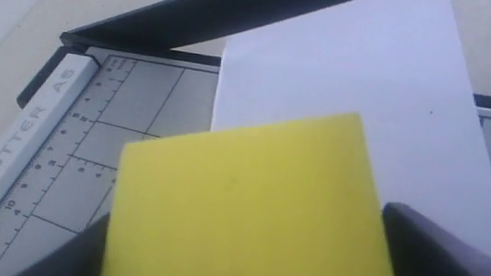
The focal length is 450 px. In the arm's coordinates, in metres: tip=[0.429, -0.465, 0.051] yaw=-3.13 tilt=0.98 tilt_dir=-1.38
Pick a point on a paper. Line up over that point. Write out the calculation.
Paper: at (350, 75)
Where the gripper would land: (263, 256)
Gap right in the picture ≈ 0.030 m
Gap up in the picture ≈ 0.089 m
Picture right, in the arm's axes = (cos(yaw), sin(yaw)) = (cos(-3.13), sin(-3.13)) = (-1.000, -0.012)
Picture up, in the arm's axes = (-sin(yaw), cos(yaw)) = (0.012, -1.000)
Move = gap right × picture right + gap up × picture up = 0.030 × (-1.000, -0.012) + 0.089 × (0.012, -1.000) = (-0.029, -0.089) m
Goal = tip + move = (0.429, -0.465) + (-0.029, -0.089) = (0.400, -0.554) m
Length of the move = √((-0.029)² + (-0.089)²) = 0.094 m
Lined up before moving (within 0.02 m)? 0.094 ≥ 0.02, so no
